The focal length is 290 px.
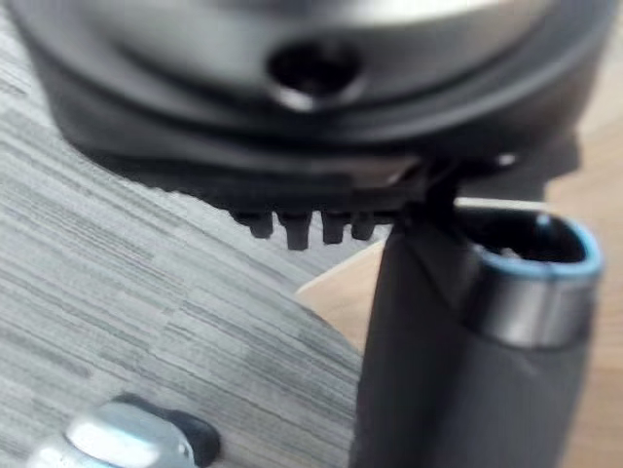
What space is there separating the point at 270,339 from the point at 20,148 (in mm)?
551

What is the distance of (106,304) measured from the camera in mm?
479

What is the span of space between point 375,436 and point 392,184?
6.3cm

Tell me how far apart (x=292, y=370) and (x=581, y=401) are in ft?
1.383

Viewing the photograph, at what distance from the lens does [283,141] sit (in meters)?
0.051

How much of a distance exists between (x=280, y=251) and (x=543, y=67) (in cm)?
56.9

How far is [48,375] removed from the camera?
43.1 cm

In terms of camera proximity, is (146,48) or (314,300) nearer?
(146,48)

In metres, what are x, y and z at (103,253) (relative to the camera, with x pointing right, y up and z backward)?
(-0.378, -0.001, -0.497)

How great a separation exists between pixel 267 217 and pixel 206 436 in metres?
0.503

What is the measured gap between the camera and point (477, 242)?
0.061 m

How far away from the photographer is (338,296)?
42.7 cm

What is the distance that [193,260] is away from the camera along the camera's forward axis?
541 millimetres

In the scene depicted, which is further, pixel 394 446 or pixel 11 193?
pixel 11 193

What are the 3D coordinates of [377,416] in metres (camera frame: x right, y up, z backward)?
(0.013, -0.042, -0.075)

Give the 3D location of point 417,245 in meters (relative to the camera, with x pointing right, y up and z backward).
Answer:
(0.019, 0.001, -0.061)

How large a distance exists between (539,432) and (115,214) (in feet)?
2.068

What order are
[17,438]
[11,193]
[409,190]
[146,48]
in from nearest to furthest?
[146,48] → [409,190] → [17,438] → [11,193]

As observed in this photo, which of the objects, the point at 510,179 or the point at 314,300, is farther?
the point at 314,300

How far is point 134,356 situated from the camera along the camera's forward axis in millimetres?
473

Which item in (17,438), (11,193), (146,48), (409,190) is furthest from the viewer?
(11,193)

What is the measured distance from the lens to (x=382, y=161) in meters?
0.056

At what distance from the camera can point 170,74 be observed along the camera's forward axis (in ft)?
0.145
